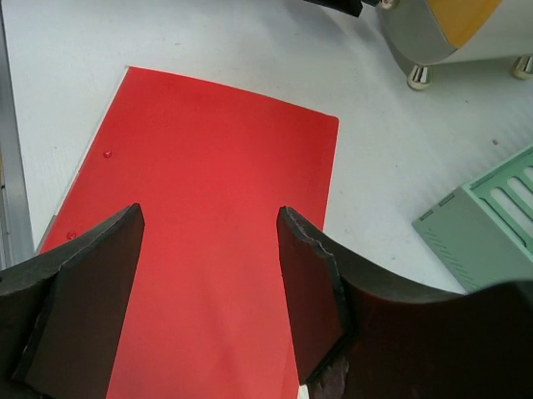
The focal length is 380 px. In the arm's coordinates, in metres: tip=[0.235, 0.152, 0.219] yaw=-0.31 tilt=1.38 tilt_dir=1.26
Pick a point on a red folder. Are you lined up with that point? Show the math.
Red folder: pixel (215, 139)
Spot straight below the gripper: (216, 301)
Gap right in the image ~ -0.003 m
Gap up in the image ~ 0.162 m
Image right, in the arm's axes = (cos(yaw), sin(yaw)) = (cos(-0.31), sin(-0.31)) = (0.952, -0.305)
Image up, in the arm's axes = (-sin(yaw), cos(yaw)) = (0.305, 0.952)
Move = gap right * image right + gap up * image up = -0.003 * (0.952, -0.305) + 0.162 * (0.305, 0.952) = (0.047, 0.155) m
New position = tip + move = (0.235, 0.152) + (0.047, 0.155) = (0.282, 0.307) m
Distance to move = sqrt(0.047**2 + 0.155**2) = 0.162 m
Lined up (within 0.02 m)? 0.162 >= 0.02, so no
